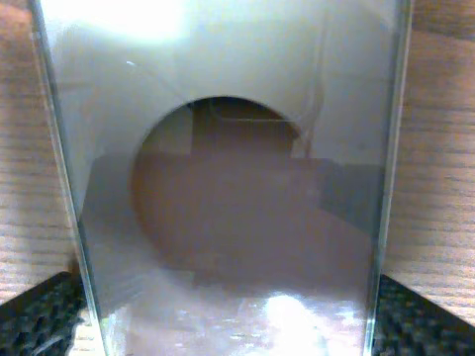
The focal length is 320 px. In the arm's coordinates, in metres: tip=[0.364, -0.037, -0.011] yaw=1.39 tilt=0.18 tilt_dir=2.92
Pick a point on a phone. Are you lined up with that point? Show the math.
Phone: pixel (225, 103)
Going straight down, the gripper lands at: (220, 292)
Offset right in the picture ≈ 0.001 m
Offset up in the picture ≈ 0.055 m
Picture right, in the arm's axes = (cos(yaw), sin(yaw)) = (cos(1.39), sin(1.39)) = (0.180, 0.984)
Picture up, in the arm's axes = (-sin(yaw), cos(yaw)) = (-0.984, 0.180)
Move = offset right × picture right + offset up × picture up = 0.001 × (0.180, 0.984) + 0.055 × (-0.984, 0.180) = (-0.054, 0.011) m
Target = tip + move = (0.364, -0.037) + (-0.054, 0.011) = (0.310, -0.026) m
Distance to move = √((-0.054)² + 0.011²) = 0.055 m
Lined up (within 0.02 m)? 0.055 ≥ 0.02, so no
